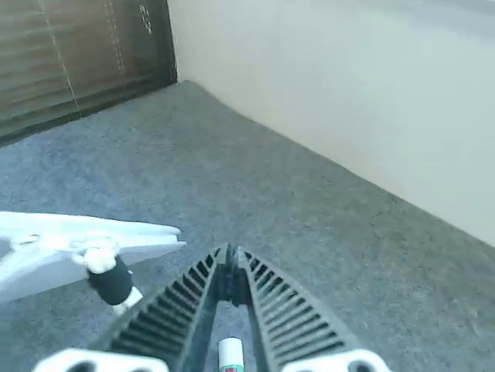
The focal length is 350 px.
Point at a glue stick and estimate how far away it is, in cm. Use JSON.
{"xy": [229, 353], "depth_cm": 28.7}
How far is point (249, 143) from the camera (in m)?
0.52
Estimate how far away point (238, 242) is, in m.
0.39
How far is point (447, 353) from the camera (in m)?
0.30
